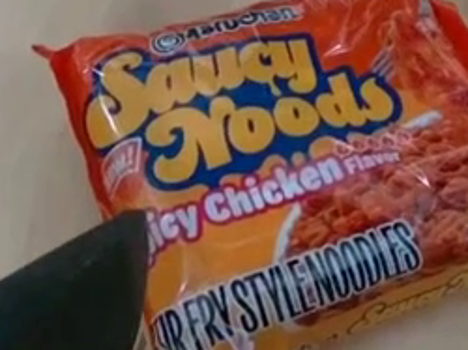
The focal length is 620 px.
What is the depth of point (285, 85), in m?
0.177
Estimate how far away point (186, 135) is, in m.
0.165
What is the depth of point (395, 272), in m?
0.150
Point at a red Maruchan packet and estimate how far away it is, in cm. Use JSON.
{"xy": [326, 158], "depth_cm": 16.3}
